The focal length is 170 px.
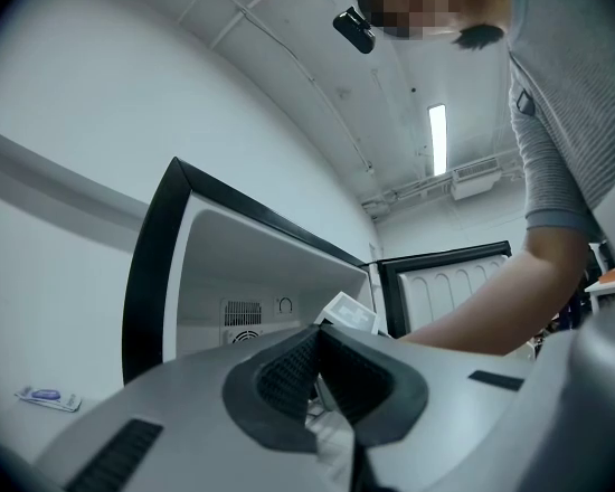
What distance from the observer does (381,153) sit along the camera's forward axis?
2.262m

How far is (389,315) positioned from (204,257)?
1.194 feet

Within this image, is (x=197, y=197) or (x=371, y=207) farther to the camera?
(x=371, y=207)

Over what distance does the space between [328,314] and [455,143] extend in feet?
11.359

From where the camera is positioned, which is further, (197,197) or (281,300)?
(281,300)

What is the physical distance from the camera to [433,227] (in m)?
2.877

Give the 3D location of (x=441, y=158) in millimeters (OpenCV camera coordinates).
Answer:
(1766, -1161, 1704)

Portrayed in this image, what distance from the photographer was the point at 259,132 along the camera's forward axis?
1.189 metres

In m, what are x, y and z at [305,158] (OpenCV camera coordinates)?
(-0.024, -0.978, 1.741)

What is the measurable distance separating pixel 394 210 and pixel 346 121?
230.1 cm

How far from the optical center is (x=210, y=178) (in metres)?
0.117

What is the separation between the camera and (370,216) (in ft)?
11.567

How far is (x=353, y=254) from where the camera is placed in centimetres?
211.6

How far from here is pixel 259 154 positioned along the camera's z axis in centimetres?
113.6

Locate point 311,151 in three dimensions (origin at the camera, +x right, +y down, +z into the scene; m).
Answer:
(0.041, -1.177, 1.923)

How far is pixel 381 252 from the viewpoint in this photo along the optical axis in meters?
3.455

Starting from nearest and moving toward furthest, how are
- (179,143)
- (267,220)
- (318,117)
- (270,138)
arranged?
(267,220)
(179,143)
(270,138)
(318,117)

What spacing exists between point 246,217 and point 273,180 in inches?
46.08

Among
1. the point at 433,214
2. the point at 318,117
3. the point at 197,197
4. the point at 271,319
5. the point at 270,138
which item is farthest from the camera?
the point at 433,214

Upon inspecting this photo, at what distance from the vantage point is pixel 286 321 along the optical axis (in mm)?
420

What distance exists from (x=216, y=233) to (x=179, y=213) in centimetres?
4.8

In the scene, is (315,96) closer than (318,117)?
Yes

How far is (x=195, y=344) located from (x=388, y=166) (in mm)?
3093
